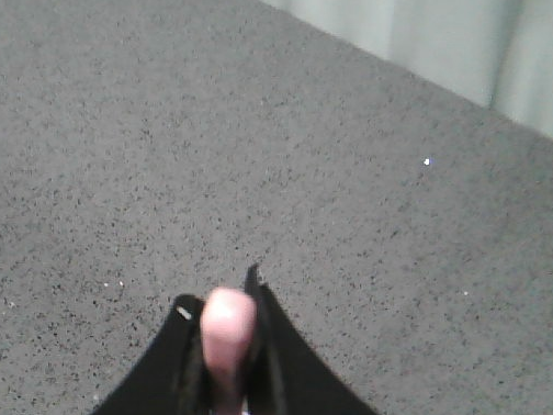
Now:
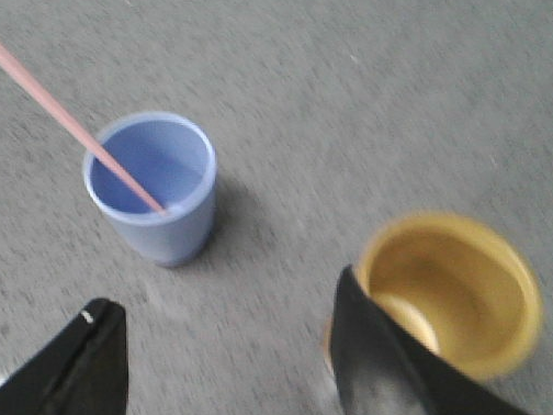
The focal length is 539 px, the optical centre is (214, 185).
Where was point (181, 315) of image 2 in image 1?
out of view
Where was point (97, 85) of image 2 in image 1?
[150, 286]
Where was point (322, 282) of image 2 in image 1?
out of view
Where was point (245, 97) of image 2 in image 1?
[331, 332]
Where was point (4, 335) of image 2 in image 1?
out of view
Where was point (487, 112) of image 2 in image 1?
out of view
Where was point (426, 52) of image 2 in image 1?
out of view
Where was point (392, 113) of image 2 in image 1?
[526, 388]
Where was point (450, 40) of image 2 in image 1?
out of view
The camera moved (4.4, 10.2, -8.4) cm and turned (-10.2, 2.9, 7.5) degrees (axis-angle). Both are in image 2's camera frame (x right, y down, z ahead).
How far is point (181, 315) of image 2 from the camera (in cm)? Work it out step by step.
In image 1: out of view, so can't triangulate
Depth by eye ~ 38.6 cm
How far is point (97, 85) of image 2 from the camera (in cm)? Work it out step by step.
In image 1: (150, 286)
Lens distortion: small
Corrected for the turn = (150, 286) rotated by (10.2, -2.9, -7.5) degrees = (131, 199)
Shift in y = 199 - 85 = 114 px
Pixels from centre = 199 - 185 = 14 px
Depth = (focal length * move down - pixels from centre * move ahead) / shift = (539 * 10.2 - 14 * (-8.4)) / 114 = (5497.8 - (-117.6)) / 114 = 5615.4 / 114 = 49.3 cm
